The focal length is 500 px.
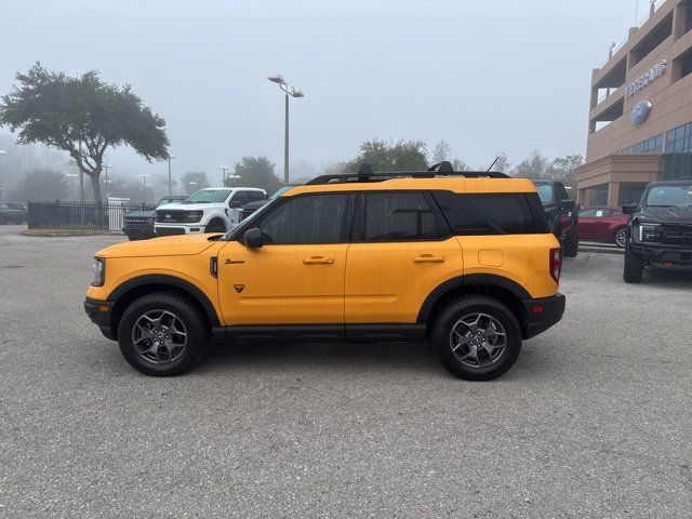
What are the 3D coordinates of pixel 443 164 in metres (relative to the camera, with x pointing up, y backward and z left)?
(0.98, -5.23, -1.02)

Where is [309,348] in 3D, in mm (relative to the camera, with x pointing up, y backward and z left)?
(-976, -5504, 396)

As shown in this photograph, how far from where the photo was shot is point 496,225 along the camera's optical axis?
14.9ft

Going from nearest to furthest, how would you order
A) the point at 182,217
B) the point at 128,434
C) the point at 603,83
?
1. the point at 128,434
2. the point at 182,217
3. the point at 603,83

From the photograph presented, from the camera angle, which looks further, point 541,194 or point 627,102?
point 627,102

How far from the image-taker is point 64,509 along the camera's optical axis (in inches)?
104

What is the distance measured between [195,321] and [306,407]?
51.6 inches

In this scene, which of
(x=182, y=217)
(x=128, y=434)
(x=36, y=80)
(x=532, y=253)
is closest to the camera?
(x=128, y=434)

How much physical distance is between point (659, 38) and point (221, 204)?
45.8 m

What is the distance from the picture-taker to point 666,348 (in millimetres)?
5531

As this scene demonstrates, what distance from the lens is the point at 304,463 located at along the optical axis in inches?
123

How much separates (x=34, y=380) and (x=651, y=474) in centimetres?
486

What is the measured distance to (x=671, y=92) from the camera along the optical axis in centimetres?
3700

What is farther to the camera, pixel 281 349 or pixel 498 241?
pixel 281 349

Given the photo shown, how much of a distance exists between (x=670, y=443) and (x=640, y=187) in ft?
133

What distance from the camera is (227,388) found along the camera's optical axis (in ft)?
14.2

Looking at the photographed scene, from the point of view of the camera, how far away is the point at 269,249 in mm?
4500

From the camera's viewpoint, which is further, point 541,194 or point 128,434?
point 541,194

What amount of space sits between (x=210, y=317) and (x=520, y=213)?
2.95 m

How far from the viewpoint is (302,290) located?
446cm

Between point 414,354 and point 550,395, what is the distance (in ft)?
4.89

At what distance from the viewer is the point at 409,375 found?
15.2 feet

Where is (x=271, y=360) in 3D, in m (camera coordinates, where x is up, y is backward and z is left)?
(-1.02, -5.09, 0.75)
